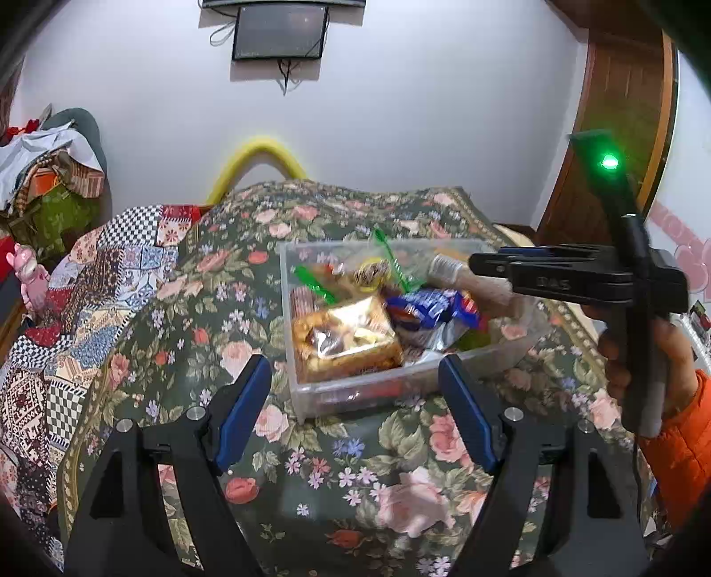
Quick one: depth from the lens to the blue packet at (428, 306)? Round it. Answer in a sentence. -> Seen from the camera, the blue packet at (428, 306) lies at a depth of 20 cm.
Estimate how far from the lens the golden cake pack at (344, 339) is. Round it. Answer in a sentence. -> The estimated depth of the golden cake pack at (344, 339) from the camera is 19 cm.
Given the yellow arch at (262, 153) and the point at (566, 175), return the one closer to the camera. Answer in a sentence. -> When the yellow arch at (262, 153) and the point at (566, 175) are compared by distance to the camera, the closer is the yellow arch at (262, 153).
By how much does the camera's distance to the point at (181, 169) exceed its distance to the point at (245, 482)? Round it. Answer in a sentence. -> Along the depth axis, the point at (181, 169) lies beyond the point at (245, 482) by 89 cm.
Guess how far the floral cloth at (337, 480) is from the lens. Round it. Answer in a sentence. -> Seen from the camera, the floral cloth at (337, 480) lies at a depth of 17 cm.
